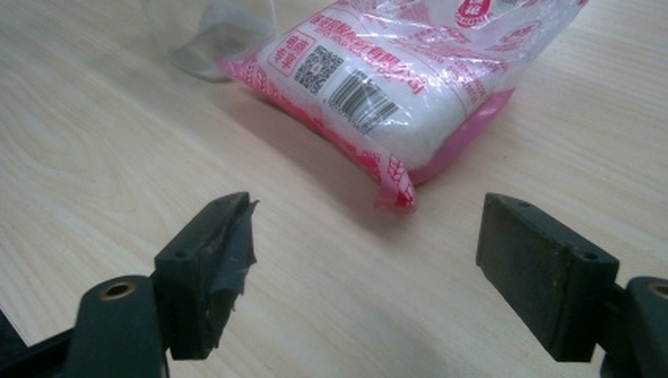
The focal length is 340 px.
<question>Please report the distance between the lens and the spot at (248,140). Use mm.</question>
<answer>204 millimeters</answer>
<question>Which one's further back, the spot at (449,27) or the spot at (487,98)?</question>
<answer>the spot at (449,27)</answer>
<question>how far away is the spot at (463,43) from the camera in this shot
Use mm.</question>
<answer>182 millimeters</answer>
